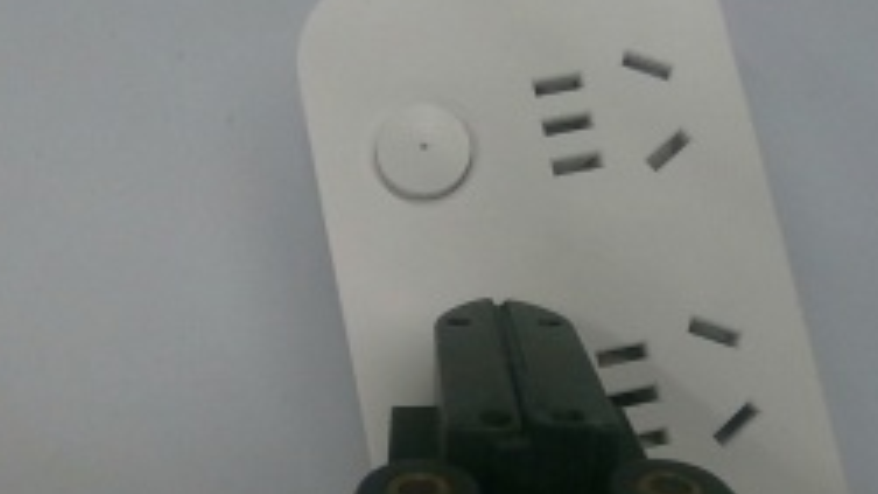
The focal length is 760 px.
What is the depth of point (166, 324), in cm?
14.1
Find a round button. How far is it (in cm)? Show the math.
Position in the image: (425, 148)
Edges: (376, 152), (470, 152)
Size in pixels = 470 - 376 = 94 px
Physical size ≈ 1.4 cm
Distance = focal length · physical size / size in pixels = 760 · 1.4 / 94 = 11.3 cm
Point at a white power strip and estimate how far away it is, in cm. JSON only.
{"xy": [540, 166], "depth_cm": 11.2}
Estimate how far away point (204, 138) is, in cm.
14.5
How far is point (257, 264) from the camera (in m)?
0.14
